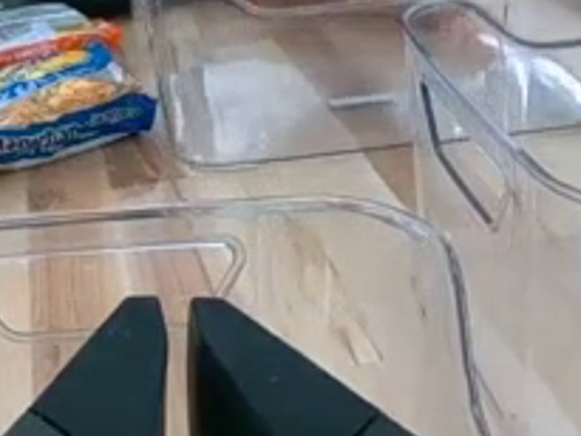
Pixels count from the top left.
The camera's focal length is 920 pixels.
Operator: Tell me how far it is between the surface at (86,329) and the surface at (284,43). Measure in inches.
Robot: The vector from the surface at (86,329) to the surface at (284,43) has a length of 11.4 inches.
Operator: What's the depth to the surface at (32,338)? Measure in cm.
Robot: Relative to the camera, the surface at (32,338) sits at a depth of 37.9 centimeters.
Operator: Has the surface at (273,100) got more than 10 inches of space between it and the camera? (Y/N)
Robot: Y
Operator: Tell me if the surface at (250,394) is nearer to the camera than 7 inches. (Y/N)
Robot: Y
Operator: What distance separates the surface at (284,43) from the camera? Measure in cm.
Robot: Seen from the camera, the surface at (284,43) lies at a depth of 61.1 centimeters.
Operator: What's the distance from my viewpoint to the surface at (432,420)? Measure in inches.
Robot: Measured from the camera, the surface at (432,420) is 13.3 inches away.
